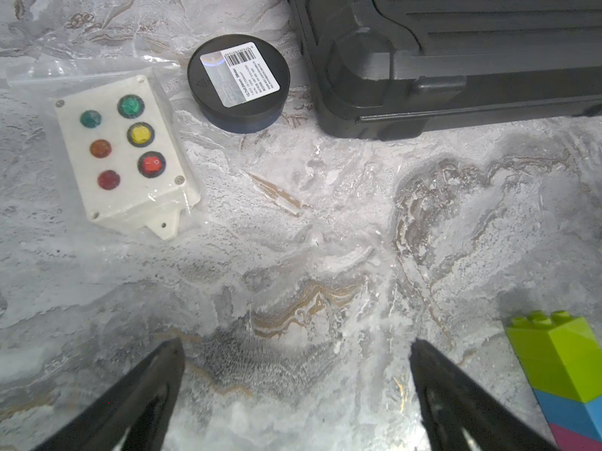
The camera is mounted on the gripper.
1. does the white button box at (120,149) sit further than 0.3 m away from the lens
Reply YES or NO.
NO
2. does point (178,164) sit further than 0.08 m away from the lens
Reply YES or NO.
YES
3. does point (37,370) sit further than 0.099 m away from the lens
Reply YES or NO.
YES
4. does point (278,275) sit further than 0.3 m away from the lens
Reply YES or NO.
NO
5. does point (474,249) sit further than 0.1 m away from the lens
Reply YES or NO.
YES
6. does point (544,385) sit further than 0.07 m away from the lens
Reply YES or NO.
YES
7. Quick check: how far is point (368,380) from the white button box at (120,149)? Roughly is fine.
0.21 m
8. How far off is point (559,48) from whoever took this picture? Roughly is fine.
0.18 m
